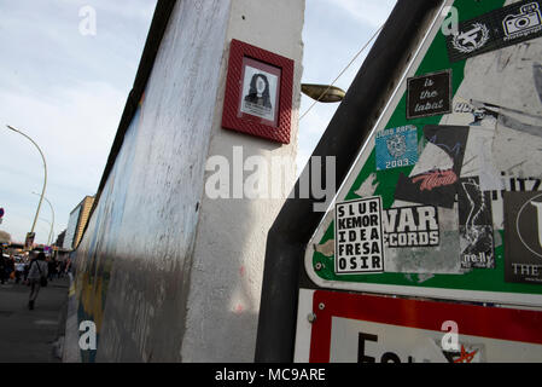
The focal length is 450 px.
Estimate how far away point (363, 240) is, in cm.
66.6
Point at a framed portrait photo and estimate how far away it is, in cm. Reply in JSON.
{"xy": [258, 93], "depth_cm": 102.3}
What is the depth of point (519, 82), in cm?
59.2
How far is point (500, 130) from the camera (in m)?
0.59
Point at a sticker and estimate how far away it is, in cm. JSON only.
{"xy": [475, 225], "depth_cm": 58.9}
